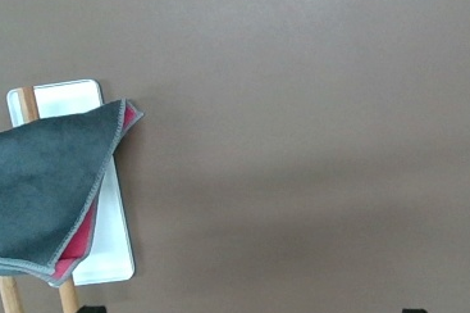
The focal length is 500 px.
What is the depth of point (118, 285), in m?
0.597
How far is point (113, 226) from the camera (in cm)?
58.1
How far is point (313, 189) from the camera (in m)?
0.571
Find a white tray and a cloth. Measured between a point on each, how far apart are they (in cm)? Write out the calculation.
White tray: pixel (109, 264), depth: about 58.8 cm
Cloth: pixel (32, 176), depth: about 45.9 cm
Gap across the image: about 12.0 cm
Depth gap = 58.8 - 45.9 = 12.9 cm
Straight-line distance = sqrt(gap across the image^2 + depth gap^2) = sqrt(12.0^2 + 12.9^2) = 17.6 cm
